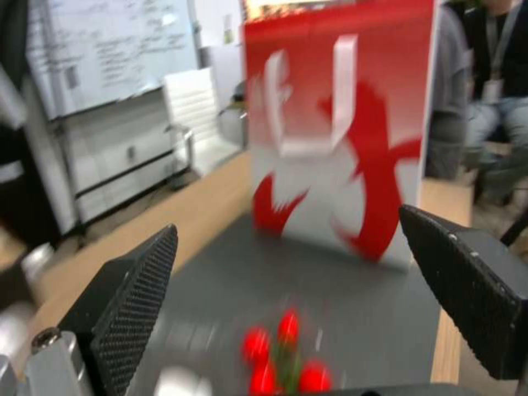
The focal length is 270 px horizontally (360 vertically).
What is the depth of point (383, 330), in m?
0.320
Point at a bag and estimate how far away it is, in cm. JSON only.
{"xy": [340, 75], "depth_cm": 33.1}
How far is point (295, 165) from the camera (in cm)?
45.0
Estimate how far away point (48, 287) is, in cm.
49.4
